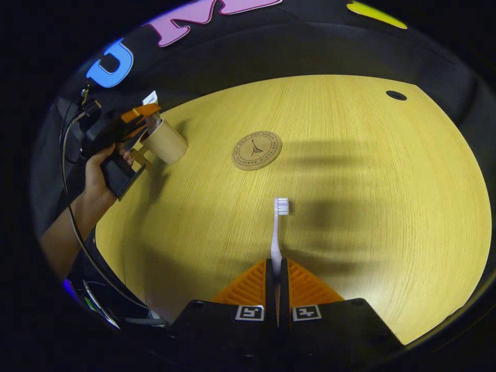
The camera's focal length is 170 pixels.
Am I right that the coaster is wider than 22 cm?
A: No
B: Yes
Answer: A
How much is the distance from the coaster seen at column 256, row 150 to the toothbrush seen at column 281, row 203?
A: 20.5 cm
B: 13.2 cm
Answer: B
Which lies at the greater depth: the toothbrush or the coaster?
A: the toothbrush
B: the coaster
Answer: B
